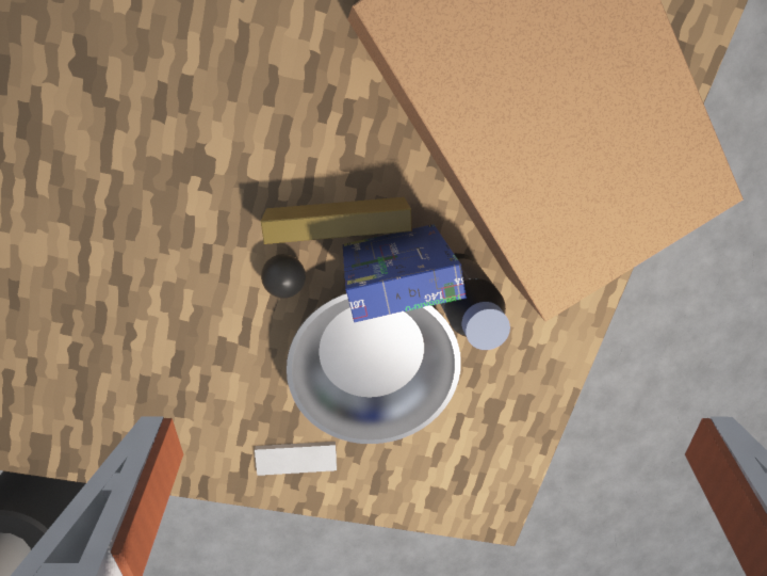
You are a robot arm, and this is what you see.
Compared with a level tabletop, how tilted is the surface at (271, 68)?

0 degrees.

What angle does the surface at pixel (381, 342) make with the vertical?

90 degrees.

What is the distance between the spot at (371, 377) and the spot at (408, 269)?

157 mm.

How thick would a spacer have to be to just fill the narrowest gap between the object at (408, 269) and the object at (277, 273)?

33 mm.

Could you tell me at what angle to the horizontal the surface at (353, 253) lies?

90 degrees.

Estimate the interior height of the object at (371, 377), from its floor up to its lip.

34 mm.

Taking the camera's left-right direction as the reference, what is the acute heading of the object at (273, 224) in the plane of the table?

4 degrees.

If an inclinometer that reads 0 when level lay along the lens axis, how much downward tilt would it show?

69 degrees.

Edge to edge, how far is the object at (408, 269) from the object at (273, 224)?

10 mm.

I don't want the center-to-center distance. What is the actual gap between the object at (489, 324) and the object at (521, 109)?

14 mm.

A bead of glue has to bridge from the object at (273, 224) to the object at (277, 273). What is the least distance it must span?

17 mm.

